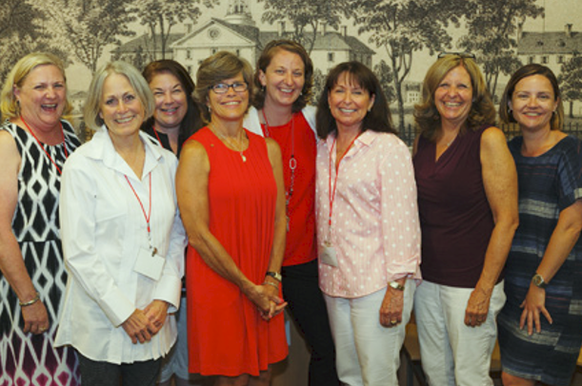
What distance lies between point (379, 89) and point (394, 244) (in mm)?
744

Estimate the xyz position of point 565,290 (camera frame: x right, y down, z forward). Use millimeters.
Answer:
(1275, 454, 2607)

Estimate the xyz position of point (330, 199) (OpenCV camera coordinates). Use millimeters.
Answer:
(184, 29, 2629)

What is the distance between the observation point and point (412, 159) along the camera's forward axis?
9.38 ft

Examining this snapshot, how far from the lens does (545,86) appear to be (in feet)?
8.57

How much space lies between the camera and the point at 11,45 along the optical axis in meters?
3.50

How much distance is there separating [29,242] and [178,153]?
885mm

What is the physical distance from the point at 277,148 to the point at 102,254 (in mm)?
936

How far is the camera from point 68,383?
2.49 meters

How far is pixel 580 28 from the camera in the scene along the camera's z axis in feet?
12.3

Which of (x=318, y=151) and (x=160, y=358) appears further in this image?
(x=318, y=151)

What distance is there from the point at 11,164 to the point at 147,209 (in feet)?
2.17

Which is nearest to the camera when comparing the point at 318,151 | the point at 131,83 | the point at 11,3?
the point at 131,83

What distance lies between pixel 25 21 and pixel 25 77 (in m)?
1.27

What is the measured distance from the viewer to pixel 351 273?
2548mm

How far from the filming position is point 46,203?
240 cm

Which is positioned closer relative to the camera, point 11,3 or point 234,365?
point 234,365

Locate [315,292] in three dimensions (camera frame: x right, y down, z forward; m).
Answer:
(0.13, 0.51, 2.87)

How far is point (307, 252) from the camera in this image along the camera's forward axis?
285cm

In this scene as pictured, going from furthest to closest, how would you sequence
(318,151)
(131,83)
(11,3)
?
(11,3)
(318,151)
(131,83)

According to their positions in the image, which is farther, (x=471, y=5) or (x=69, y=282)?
(x=471, y=5)

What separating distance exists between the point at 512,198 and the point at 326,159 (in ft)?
2.86

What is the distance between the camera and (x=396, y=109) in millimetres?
3742
